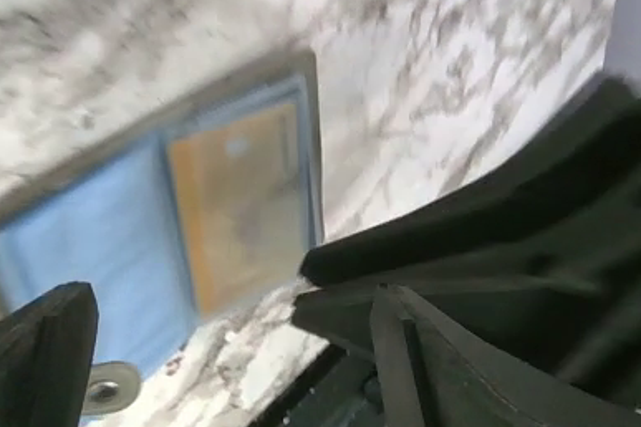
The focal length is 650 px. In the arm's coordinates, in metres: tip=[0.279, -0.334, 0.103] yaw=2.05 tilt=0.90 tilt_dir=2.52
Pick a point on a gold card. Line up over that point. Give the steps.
Gold card: pixel (236, 169)
Spot straight below the gripper: (24, 184)
Offset right in the image ≈ 0.083 m
Offset up in the image ≈ -0.021 m, after correcting for the viewing angle (in raw pixels, the point is above the landing spot)
Image right, in the arm's axes = (cos(yaw), sin(yaw)) = (cos(2.05), sin(2.05)) = (-0.461, 0.887)
Image up, in the arm's axes = (-sin(yaw), cos(yaw)) = (-0.887, -0.461)
Move = offset right * image right + offset up * image up = 0.083 * (-0.461, 0.887) + (-0.021) * (-0.887, -0.461) = (-0.020, 0.083) m
Target = tip + move = (0.279, -0.334) + (-0.020, 0.083) = (0.259, -0.251) m
Distance to move = sqrt((-0.020)^2 + 0.083^2) = 0.085 m
Lined up already (within 0.02 m)? 0.085 >= 0.02, so no
